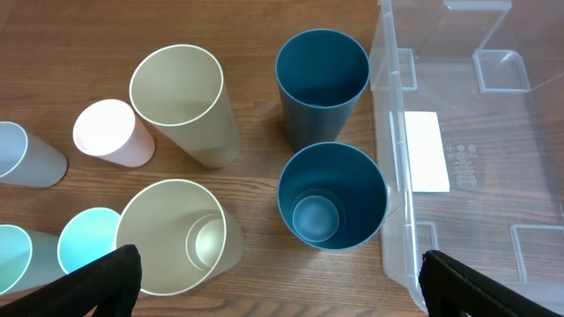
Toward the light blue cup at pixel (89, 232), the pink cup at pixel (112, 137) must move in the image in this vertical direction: down.
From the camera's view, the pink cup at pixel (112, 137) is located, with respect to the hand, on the left.
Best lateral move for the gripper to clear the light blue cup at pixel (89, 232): right.
